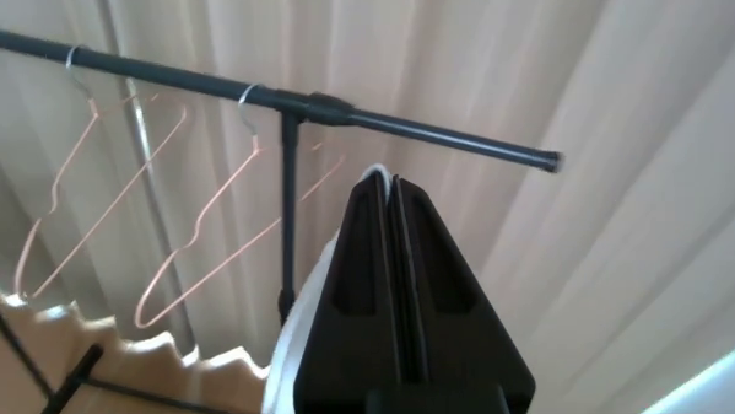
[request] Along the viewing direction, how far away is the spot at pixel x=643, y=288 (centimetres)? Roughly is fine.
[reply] 88 centimetres
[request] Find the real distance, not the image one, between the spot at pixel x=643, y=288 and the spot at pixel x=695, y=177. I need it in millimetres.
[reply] 298 millimetres
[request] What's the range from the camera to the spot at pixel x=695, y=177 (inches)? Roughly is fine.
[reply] 27 inches
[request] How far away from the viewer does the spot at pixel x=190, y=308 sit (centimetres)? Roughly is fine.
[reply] 119 centimetres
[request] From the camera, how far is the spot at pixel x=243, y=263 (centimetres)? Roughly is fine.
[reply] 103 centimetres
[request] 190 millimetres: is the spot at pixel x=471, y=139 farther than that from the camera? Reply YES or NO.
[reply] YES
